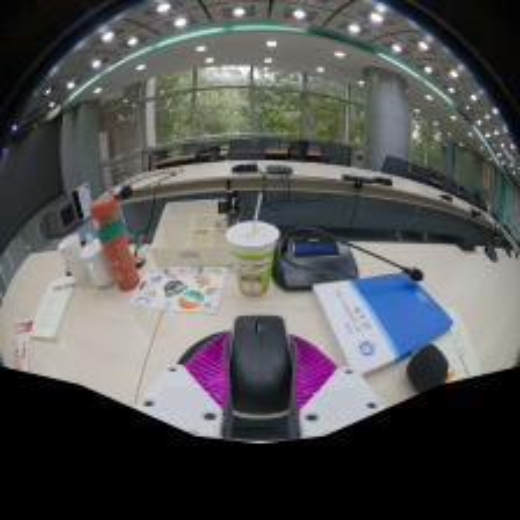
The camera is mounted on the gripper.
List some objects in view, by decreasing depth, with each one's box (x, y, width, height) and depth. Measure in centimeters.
beige storage box: [151, 200, 81, 67]; 49.9 cm
sticker sheet: [130, 267, 98, 46]; 42.5 cm
black conference microphone: [116, 186, 16, 14]; 39.6 cm
black conference microphone: [281, 228, 144, 53]; 37.6 cm
white ceramic mug: [81, 234, 33, 54]; 35.2 cm
red thermos bottle: [91, 195, 48, 95]; 32.9 cm
paper cup with straw: [225, 193, 54, 104]; 32.4 cm
blue and white book: [313, 274, 140, 100]; 31.1 cm

